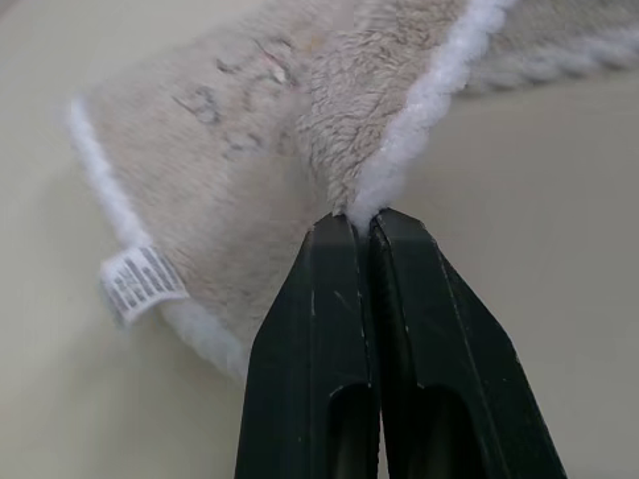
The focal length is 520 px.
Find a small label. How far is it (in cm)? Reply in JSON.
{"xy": [140, 277], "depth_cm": 13.6}
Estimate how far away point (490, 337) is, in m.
0.065
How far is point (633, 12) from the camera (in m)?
0.139
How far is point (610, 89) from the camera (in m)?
0.134
